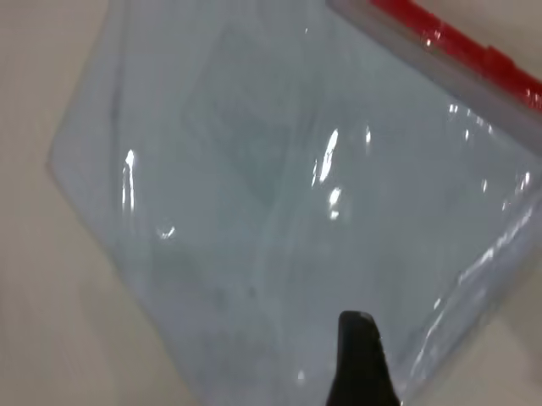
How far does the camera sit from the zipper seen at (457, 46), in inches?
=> The depth is 9.0 inches.
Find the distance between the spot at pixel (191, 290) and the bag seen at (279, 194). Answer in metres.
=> Roughly 0.090 metres.
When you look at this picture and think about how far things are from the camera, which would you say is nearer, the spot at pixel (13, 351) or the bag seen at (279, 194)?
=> It looks like the bag seen at (279, 194) is nearer.
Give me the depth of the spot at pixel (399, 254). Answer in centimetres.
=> I'd say 24.0 centimetres.
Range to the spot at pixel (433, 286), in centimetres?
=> 22.9 centimetres from the camera.
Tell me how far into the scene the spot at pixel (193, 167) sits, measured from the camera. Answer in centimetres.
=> Maybe 32.7 centimetres.
